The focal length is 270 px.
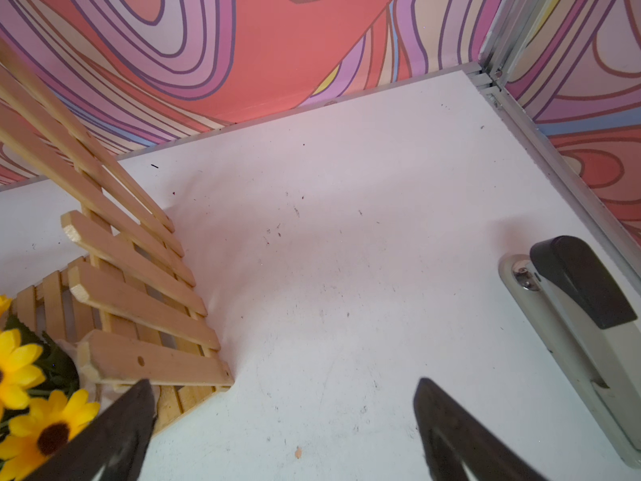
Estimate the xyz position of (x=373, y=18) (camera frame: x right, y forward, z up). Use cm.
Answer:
(6.8, 37.0, 27.6)

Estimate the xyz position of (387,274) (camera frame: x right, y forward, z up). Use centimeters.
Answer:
(6.7, 29.3, -3.3)

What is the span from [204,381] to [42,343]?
10.1 cm

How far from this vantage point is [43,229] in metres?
0.337

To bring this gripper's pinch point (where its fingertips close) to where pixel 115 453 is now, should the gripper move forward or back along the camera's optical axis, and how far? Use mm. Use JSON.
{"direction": "back", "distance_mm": 27}

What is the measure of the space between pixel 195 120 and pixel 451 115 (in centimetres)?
37.4

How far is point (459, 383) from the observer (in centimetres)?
24.8

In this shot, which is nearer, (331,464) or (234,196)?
(331,464)

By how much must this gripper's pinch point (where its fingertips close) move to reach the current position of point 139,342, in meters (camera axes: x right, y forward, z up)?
(-0.090, 0.044, -0.003)

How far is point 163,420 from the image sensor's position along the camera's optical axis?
221 millimetres

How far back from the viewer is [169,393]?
0.751ft

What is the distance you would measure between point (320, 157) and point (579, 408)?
0.329 meters

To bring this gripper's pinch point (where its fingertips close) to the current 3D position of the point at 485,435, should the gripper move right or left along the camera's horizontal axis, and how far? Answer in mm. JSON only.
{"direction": "right", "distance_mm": 52}

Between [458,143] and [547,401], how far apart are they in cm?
26.6

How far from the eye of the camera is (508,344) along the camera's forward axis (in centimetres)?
26.1

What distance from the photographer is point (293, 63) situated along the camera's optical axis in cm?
38.4

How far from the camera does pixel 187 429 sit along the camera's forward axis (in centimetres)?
23.2

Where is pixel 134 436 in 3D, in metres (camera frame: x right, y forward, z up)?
(-0.057, 0.076, -0.056)

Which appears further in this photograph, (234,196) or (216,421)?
(234,196)

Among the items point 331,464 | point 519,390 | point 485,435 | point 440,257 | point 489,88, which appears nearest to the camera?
point 485,435

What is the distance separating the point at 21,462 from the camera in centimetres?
10.7

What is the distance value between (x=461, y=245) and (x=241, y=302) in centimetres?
24.0

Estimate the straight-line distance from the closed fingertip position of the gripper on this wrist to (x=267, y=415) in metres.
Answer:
0.175

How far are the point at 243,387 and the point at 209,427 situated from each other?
0.042m

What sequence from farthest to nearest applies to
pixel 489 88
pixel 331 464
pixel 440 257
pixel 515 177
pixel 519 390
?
pixel 489 88
pixel 515 177
pixel 440 257
pixel 519 390
pixel 331 464

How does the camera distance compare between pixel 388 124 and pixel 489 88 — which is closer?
pixel 388 124

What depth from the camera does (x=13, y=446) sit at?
0.105 m
